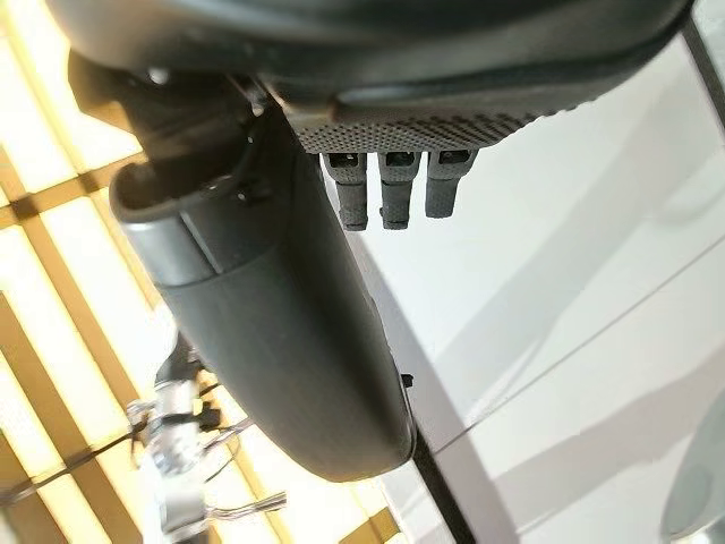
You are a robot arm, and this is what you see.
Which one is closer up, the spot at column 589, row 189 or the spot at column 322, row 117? The spot at column 322, row 117.
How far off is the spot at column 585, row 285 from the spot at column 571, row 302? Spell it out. Four centimetres.
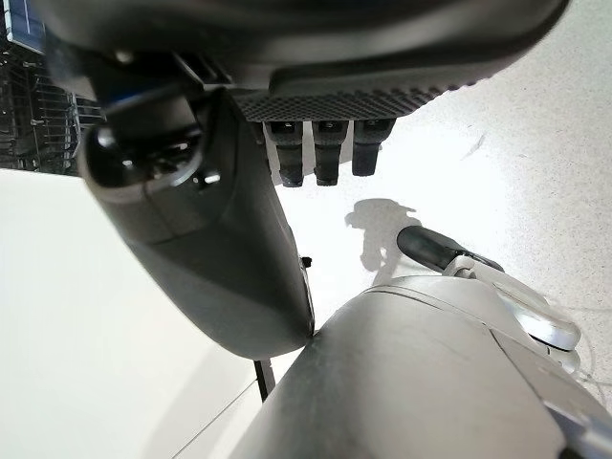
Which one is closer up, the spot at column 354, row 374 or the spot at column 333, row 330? The spot at column 354, row 374.
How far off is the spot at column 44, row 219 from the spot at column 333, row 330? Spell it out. Forty-five centimetres.
